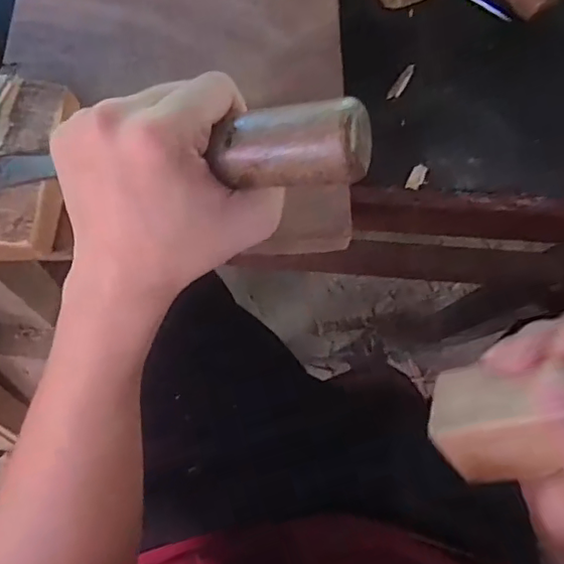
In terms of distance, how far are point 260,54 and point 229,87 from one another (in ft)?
0.478

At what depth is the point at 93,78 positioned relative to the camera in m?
0.348

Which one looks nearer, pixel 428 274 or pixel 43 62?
pixel 43 62

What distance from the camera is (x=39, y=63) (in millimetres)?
346

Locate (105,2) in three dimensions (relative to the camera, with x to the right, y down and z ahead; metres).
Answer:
(-0.121, -0.191, 0.359)

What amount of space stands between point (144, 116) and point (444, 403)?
0.200m

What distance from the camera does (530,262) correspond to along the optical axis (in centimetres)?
60.4

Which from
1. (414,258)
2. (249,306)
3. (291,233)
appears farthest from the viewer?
(249,306)

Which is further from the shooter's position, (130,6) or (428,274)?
(428,274)

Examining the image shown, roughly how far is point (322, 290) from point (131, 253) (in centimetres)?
83.4

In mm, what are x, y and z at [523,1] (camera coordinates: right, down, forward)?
(161, -191, 375)

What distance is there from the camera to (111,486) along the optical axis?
0.287 meters

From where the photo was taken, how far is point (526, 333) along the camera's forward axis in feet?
0.891

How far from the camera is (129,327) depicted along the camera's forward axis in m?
0.245

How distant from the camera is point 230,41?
35.9 centimetres

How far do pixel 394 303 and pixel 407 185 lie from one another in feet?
2.281

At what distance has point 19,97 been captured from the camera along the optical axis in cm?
31.2

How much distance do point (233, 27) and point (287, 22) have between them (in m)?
0.036

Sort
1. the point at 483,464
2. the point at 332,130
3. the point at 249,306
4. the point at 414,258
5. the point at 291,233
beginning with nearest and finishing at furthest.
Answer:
the point at 332,130 < the point at 483,464 < the point at 291,233 < the point at 414,258 < the point at 249,306

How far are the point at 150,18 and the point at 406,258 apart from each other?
0.420 m

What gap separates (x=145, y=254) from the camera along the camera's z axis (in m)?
0.231

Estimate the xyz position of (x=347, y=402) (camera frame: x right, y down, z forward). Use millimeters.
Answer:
(116, 215, 1065)

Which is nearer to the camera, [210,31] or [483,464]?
[483,464]
